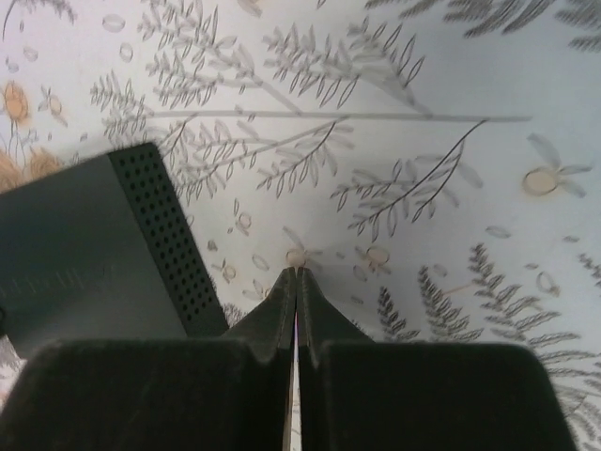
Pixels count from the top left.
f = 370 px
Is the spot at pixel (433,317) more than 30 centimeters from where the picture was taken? No.
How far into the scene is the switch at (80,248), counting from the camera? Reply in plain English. The estimated depth of the switch at (80,248) from the camera is 16.6 centimeters.
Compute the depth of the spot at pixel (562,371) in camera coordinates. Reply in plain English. The picture puts the spot at pixel (562,371) at a depth of 12.5 centimeters.
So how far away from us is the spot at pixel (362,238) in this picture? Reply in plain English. Looking through the camera, the spot at pixel (362,238) is about 13.6 centimeters away.
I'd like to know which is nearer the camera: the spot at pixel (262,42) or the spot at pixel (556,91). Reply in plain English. Of the spot at pixel (262,42) and the spot at pixel (556,91), the camera is closer to the spot at pixel (556,91).
